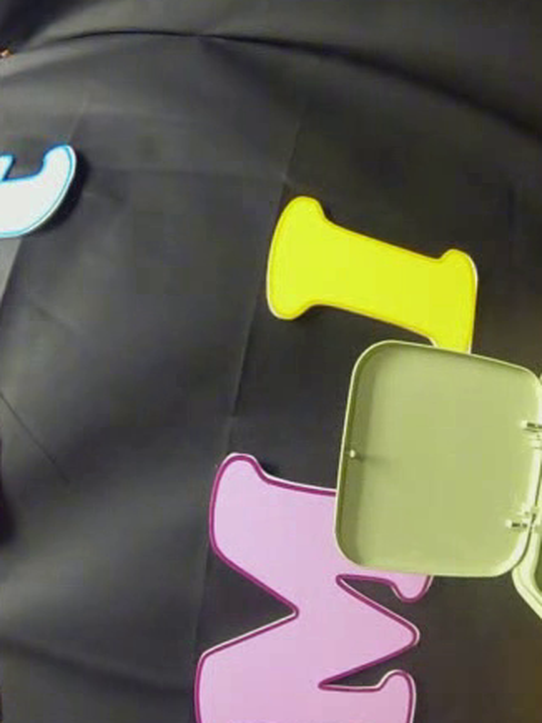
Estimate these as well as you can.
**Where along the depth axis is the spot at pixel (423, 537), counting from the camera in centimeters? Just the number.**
39.9

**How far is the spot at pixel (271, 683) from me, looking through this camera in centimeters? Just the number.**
52.6

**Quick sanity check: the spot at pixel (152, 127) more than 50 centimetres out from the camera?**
Yes.

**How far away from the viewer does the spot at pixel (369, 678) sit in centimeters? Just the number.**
53.1

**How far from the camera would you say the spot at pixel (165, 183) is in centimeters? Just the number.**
65.5

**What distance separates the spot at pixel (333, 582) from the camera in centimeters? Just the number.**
55.2

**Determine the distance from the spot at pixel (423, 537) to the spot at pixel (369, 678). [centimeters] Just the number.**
26.1

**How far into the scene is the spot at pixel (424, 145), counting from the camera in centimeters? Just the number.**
66.3

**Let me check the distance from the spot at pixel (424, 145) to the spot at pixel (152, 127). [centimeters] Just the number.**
41.5

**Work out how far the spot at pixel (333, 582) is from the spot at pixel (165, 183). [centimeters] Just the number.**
54.0

